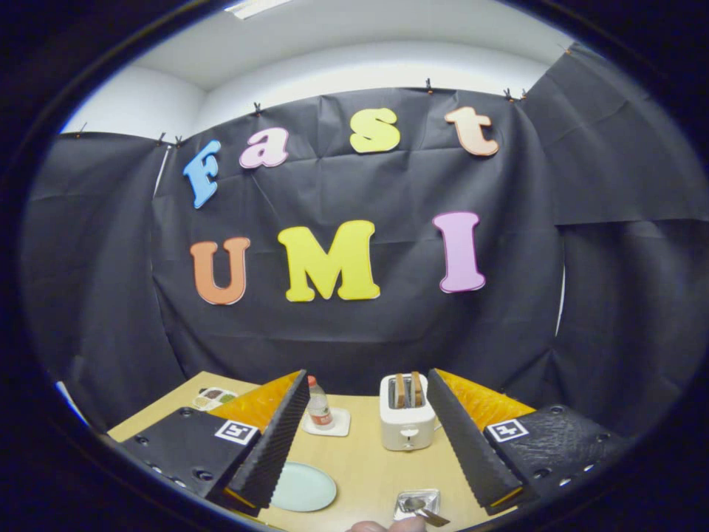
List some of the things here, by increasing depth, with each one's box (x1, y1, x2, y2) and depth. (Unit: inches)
1. white toaster: [379, 372, 436, 451]; 15.6 in
2. plastic bottle: [307, 375, 334, 430]; 19.4 in
3. white square coaster: [301, 408, 351, 437]; 23.3 in
4. orange letter: [445, 106, 499, 157]; 29.5 in
5. pink letter: [433, 212, 485, 293]; 30.2 in
6. yellow letter: [349, 108, 400, 153]; 32.3 in
7. yellow letter: [278, 220, 380, 301]; 32.4 in
8. pink letter: [239, 127, 288, 168]; 33.6 in
9. orange letter: [190, 237, 250, 305]; 33.7 in
10. blue letter: [183, 140, 221, 209]; 34.6 in

